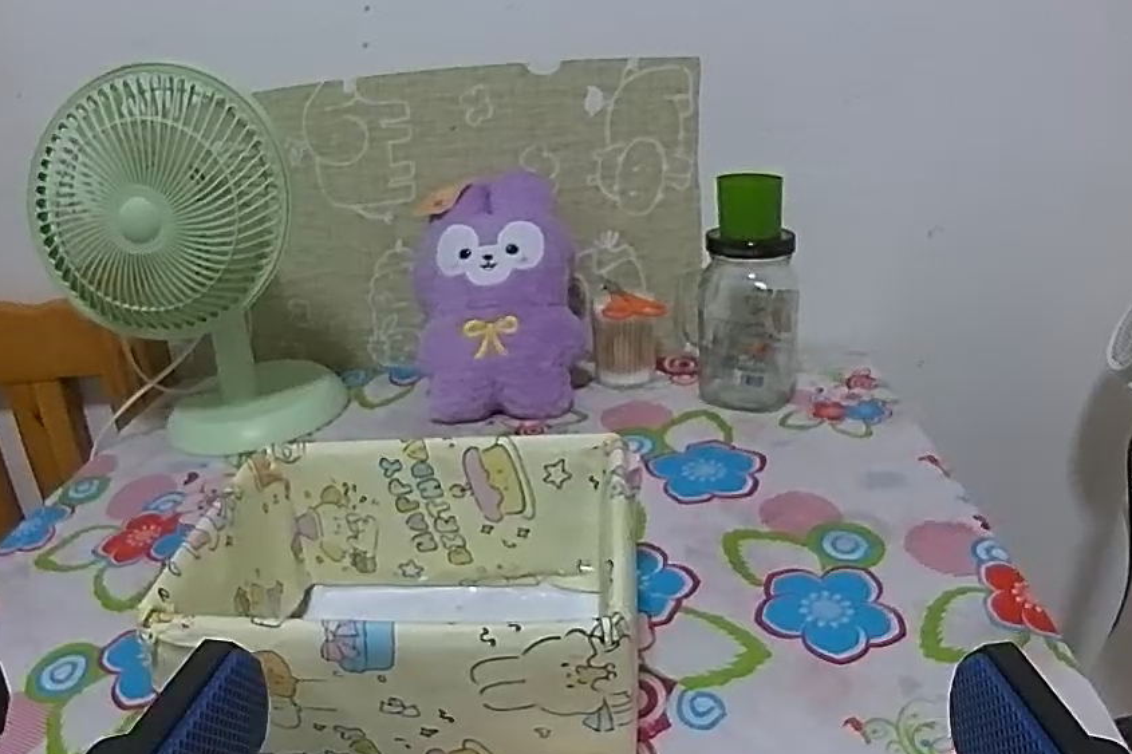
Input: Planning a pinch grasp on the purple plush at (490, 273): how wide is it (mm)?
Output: roughly 124 mm
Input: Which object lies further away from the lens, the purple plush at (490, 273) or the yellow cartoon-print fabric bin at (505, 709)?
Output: the purple plush
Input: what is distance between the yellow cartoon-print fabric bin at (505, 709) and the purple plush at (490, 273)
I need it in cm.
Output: roughly 43.9 cm
